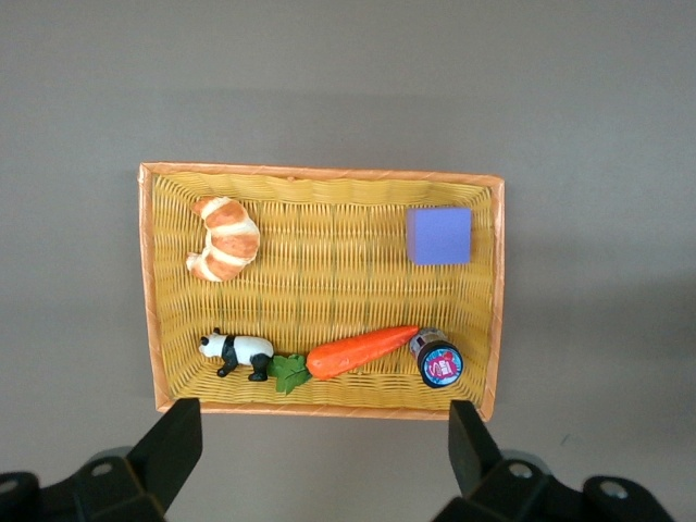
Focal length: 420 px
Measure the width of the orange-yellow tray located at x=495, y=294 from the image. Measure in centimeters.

27.9 centimeters or so.

